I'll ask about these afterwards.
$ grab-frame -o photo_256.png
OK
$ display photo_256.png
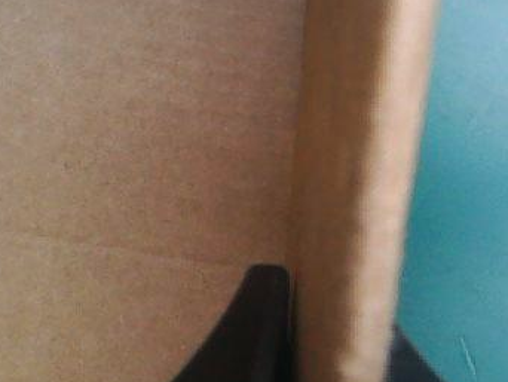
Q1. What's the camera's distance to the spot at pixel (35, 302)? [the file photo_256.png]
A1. Roughly 0.177 meters.

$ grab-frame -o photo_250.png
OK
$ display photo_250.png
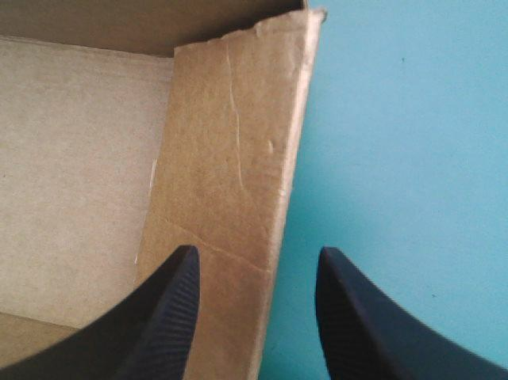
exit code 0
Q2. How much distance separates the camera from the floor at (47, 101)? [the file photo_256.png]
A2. Roughly 0.163 meters.

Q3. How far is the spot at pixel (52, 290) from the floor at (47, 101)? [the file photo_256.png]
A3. Roughly 0.044 meters.

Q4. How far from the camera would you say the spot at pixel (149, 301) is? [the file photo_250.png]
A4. Roughly 0.085 meters.

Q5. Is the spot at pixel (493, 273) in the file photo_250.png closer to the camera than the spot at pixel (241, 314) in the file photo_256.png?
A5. No.

